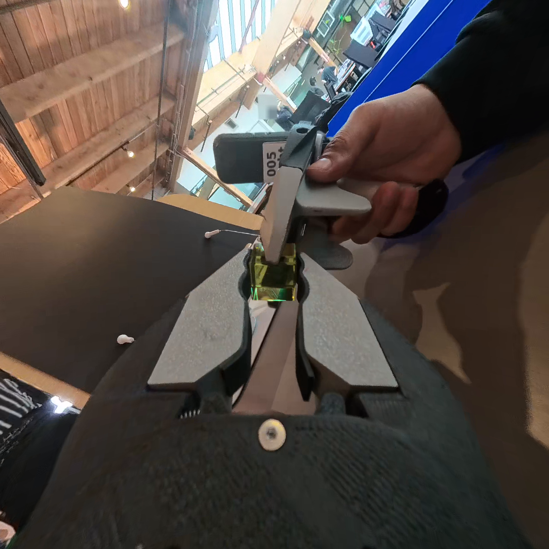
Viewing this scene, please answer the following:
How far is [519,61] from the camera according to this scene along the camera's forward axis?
0.147 meters

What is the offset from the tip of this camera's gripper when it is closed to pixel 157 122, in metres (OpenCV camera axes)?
(-2.472, -3.194, 4.710)

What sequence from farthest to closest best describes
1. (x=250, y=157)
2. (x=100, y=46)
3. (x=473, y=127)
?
(x=100, y=46), (x=250, y=157), (x=473, y=127)

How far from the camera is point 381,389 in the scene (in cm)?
6.3

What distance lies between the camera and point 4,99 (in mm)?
2306

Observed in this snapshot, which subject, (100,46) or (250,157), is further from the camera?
(100,46)

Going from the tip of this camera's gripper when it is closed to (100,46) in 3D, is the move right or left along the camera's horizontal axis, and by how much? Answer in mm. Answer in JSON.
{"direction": "left", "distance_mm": 2221}

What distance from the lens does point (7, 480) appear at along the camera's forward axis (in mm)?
864

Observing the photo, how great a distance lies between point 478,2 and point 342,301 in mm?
301

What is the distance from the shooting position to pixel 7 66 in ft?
7.443

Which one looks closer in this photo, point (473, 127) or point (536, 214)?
point (536, 214)

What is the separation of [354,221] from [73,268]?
37.5 cm

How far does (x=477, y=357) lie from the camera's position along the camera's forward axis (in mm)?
122

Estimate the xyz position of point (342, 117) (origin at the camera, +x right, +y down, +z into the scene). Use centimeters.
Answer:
(13.1, -29.9, 43.9)

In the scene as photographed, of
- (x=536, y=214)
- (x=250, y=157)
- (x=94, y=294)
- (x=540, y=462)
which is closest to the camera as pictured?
(x=540, y=462)

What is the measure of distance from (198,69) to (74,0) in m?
1.994

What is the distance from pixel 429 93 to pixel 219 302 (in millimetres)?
213

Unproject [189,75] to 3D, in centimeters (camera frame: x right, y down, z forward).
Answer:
(-154.2, -361.4, 417.4)

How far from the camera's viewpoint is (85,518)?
3.9 cm

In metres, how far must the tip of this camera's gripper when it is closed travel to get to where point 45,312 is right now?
0.310

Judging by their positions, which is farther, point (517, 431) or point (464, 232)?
point (464, 232)

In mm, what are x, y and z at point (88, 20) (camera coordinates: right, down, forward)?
(-2119, -2899, 2629)

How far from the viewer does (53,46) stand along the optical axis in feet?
8.190

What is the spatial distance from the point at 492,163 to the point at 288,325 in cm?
26.0

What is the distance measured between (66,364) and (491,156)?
0.456 meters

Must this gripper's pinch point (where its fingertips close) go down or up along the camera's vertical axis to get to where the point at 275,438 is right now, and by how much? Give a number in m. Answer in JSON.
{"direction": "down", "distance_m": 0.052}

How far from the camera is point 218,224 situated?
0.393 m
